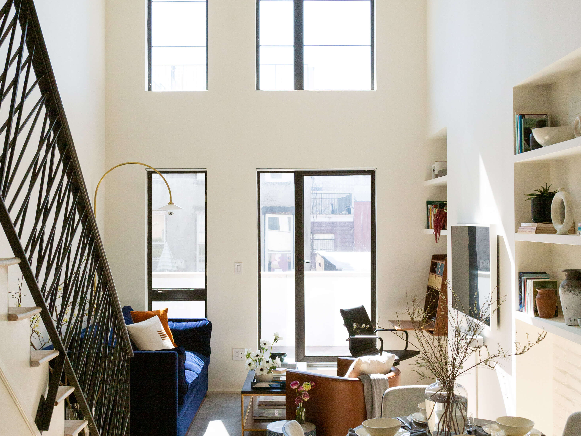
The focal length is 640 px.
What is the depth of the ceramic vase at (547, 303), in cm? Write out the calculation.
Edge pixels: (546, 288), (546, 318)
Actual size ≈ 17.7 cm
Apparent size = 318 - 288 = 30 px
Depth = focal length * actual size / apparent size = 640 * 17.7 / 30 = 377.6 cm
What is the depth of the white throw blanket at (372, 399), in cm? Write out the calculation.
Edge pixels: (371, 374), (379, 417)
Actual size ≈ 29.4 cm
Apparent size = sqrt((379 - 371)^2 + (417 - 374)^2) = 44 px
Depth = focal length * actual size / apparent size = 640 * 29.4 / 44 = 427.6 cm
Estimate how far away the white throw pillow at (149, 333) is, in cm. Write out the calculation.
Edge pixels: (133, 342), (165, 330)
Actual size ≈ 28.8 cm
Apparent size = sqrt((165 - 133)^2 + (342 - 330)^2) = 34 px
Depth = focal length * actual size / apparent size = 640 * 28.8 / 34 = 542.1 cm
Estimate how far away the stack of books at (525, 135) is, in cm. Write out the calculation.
Edge pixels: (518, 113), (518, 153)
Actual size ≈ 25.2 cm
Apparent size = 153 - 113 = 40 px
Depth = focal length * actual size / apparent size = 640 * 25.2 / 40 = 403.2 cm
